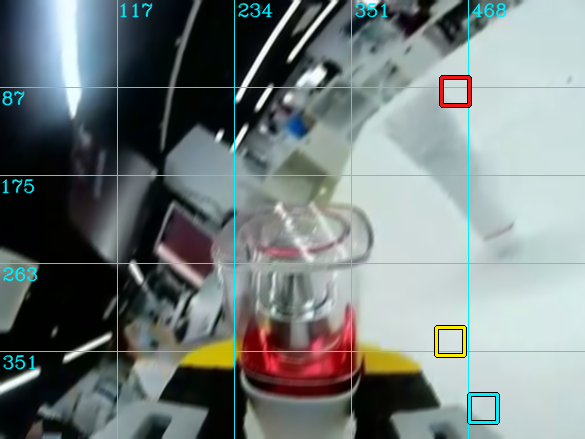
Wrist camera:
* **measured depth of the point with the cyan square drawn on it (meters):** 0.132
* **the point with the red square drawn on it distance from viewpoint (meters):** 0.506
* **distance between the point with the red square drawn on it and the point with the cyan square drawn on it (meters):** 0.654
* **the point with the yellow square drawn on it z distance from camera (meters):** 0.213
